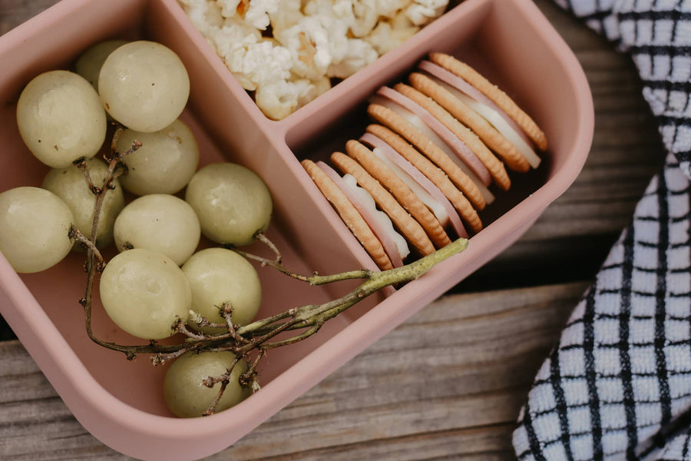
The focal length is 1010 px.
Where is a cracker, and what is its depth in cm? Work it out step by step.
Pixel: (471, 121)
Edge pixels: (411, 74), (529, 169)
Apparent size = √((529 - 411)² + (169 - 74)²) = 151 px
Physical size ≈ 4.6 cm
Distance from the camera = focal length × physical size / apparent size = 1010 × 4.6 / 151 = 30.8 cm
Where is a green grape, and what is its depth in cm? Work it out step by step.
Pixel: (61, 118)
Edge pixels: (43, 73), (77, 159)
Apparent size = √((77 - 43)² + (159 - 73)²) = 92 px
Physical size ≈ 2.5 cm
Distance from the camera = focal length × physical size / apparent size = 1010 × 2.5 / 92 = 27.4 cm
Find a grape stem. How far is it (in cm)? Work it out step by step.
Pixel: (254, 329)
Edge pixels: (88, 280), (463, 250)
Apparent size = √((463 - 88)² + (280 - 250)²) = 376 px
Physical size ≈ 10.1 cm
Distance from the camera = focal length × physical size / apparent size = 1010 × 10.1 / 376 = 27.1 cm
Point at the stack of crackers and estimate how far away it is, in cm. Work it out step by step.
Pixel: (428, 161)
Edge pixels: (348, 226), (507, 97)
Apparent size = √((507 - 348)² + (226 - 97)²) = 205 px
Physical size ≈ 6.1 cm
Distance from the camera = focal length × physical size / apparent size = 1010 × 6.1 / 205 = 30.1 cm
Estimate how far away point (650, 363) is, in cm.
32.1
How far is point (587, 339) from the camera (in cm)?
32.3
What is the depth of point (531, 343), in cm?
33.3
